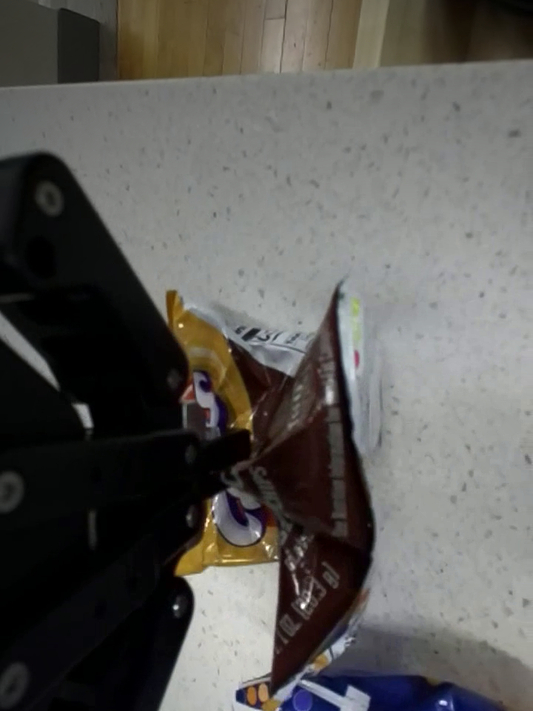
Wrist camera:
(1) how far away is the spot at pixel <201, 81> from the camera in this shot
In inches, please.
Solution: 7.9
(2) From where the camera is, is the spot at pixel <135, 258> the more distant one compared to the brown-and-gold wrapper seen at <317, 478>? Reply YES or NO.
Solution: YES
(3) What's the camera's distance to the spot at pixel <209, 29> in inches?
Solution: 49.7
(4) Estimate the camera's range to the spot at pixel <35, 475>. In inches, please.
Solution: 2.9
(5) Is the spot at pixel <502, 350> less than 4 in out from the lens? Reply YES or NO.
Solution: NO
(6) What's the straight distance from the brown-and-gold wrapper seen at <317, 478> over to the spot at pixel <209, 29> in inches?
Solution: 54.5
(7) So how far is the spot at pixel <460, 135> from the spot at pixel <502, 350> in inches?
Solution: 2.3
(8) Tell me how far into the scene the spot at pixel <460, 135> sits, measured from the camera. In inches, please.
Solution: 5.8
